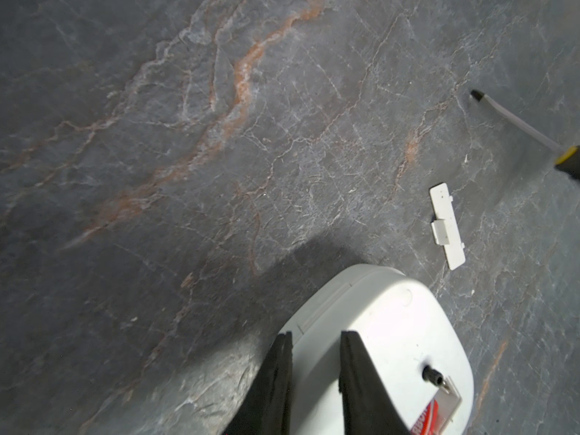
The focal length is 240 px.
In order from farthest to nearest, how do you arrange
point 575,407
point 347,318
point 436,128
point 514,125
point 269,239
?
point 575,407 → point 514,125 → point 436,128 → point 269,239 → point 347,318

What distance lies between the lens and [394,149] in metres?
0.15

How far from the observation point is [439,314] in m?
0.11

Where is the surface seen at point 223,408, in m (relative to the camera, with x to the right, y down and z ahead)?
(-0.031, 0.084, 0.120)

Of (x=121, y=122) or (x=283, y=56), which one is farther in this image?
(x=283, y=56)

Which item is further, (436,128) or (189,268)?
(436,128)

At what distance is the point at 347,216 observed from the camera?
14.1 centimetres

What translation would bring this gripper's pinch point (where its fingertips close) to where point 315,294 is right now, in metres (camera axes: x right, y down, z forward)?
(0.005, -0.011, 0.029)

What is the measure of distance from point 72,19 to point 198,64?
0.153ft

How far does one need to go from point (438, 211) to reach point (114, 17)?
20.0 cm

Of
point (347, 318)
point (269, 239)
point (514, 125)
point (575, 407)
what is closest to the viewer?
point (347, 318)

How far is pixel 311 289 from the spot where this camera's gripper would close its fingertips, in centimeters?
3.9

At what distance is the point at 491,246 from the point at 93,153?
0.25m

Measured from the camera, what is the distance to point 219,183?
0.12 meters

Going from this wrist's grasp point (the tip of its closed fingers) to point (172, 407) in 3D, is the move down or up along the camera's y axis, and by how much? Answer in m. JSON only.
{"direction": "down", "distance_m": 0.030}

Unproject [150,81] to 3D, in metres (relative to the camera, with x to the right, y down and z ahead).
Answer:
(-0.061, -0.056, 0.112)

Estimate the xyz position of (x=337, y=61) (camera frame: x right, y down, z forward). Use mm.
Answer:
(29, -86, 140)

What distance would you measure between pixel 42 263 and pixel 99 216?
2.4 cm

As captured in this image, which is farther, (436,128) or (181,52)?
(436,128)

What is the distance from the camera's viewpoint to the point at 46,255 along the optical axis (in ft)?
0.33

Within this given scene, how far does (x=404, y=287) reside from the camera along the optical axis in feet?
0.35

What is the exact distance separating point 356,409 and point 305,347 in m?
0.04

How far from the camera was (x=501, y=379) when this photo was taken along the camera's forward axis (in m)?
0.18

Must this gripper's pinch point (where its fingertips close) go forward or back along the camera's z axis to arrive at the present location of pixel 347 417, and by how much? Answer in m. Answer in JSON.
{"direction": "back", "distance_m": 0.025}

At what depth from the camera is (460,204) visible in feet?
0.56

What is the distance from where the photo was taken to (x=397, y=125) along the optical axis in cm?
15.2
